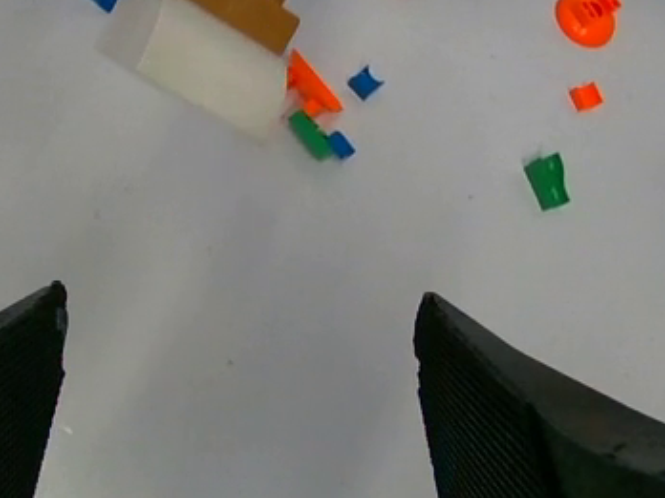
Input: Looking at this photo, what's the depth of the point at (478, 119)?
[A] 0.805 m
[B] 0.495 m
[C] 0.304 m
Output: B
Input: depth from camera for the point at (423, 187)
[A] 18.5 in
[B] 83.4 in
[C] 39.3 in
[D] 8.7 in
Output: A
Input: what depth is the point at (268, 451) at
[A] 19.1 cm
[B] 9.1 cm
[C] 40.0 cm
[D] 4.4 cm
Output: C
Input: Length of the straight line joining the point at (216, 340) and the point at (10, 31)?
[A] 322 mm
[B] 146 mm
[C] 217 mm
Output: C
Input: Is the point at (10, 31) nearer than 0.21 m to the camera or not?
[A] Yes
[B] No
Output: B
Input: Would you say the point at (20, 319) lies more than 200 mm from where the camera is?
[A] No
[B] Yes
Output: A
